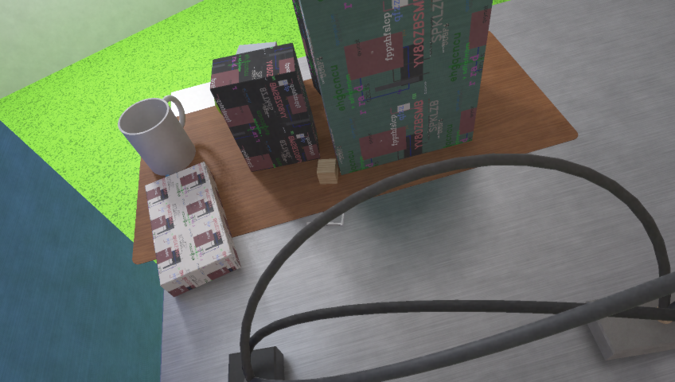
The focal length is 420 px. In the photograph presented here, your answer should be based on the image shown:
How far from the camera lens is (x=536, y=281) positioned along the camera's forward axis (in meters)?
0.484

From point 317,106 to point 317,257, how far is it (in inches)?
11.47

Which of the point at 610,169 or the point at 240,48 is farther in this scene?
the point at 240,48

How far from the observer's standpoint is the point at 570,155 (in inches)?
22.87

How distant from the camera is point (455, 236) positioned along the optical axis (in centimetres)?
53.4

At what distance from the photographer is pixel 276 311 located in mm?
511

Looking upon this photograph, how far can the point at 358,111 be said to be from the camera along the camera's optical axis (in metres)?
0.530

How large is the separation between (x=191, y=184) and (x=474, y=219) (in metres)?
0.397

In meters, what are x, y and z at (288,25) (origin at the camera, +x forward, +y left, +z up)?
(2.594, 0.304, 1.030)

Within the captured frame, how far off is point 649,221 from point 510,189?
9.08 inches

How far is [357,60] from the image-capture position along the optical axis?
47.1cm

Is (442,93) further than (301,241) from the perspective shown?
Yes

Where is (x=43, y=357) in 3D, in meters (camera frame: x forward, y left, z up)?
(0.736, 0.518, -0.294)

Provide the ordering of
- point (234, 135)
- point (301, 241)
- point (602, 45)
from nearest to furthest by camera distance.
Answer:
point (301, 241) → point (234, 135) → point (602, 45)

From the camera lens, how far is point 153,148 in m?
0.627

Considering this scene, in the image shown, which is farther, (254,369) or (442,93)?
(442,93)

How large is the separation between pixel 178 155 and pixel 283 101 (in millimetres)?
219

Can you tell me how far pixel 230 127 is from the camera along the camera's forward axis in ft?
1.888

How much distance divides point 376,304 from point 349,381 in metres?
0.073

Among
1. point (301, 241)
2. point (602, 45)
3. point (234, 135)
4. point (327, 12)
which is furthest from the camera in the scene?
point (602, 45)

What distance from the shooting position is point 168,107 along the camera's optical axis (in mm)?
629

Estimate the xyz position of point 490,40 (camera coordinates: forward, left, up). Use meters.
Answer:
(0.756, -0.277, 0.273)

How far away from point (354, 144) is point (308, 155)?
9.3cm
